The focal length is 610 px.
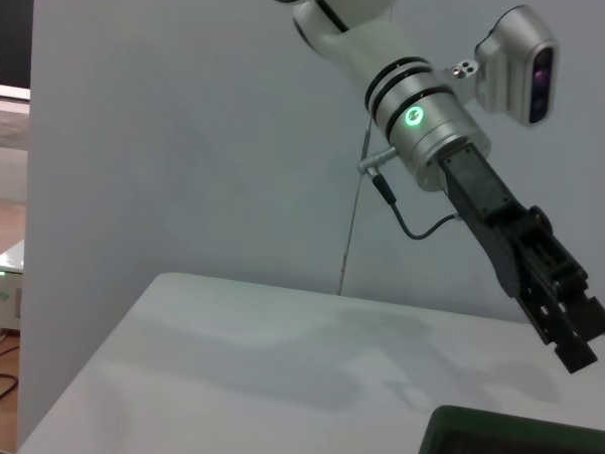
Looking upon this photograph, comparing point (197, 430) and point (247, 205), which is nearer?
point (197, 430)

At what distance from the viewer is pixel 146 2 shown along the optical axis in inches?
25.32

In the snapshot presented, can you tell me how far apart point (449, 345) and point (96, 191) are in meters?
0.426

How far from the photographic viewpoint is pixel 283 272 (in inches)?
28.70

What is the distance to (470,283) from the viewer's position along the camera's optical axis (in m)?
0.733

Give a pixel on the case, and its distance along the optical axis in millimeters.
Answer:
[534,443], 319 millimeters

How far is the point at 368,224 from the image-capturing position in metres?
0.712

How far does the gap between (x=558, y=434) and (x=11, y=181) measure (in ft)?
13.334

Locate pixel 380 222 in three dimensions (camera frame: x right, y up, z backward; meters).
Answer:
(0.091, 0.005, -0.711)

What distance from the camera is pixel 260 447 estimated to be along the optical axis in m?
0.412

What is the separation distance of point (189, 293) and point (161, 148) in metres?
0.167

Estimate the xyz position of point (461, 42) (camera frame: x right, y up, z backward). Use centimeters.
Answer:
(17.0, 19.7, -65.2)

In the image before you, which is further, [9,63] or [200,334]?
[9,63]

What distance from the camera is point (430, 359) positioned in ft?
1.942

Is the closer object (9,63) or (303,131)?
(303,131)

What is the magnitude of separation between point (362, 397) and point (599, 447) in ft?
0.693

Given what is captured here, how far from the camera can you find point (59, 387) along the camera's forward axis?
0.779 m

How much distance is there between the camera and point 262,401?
1.538 ft
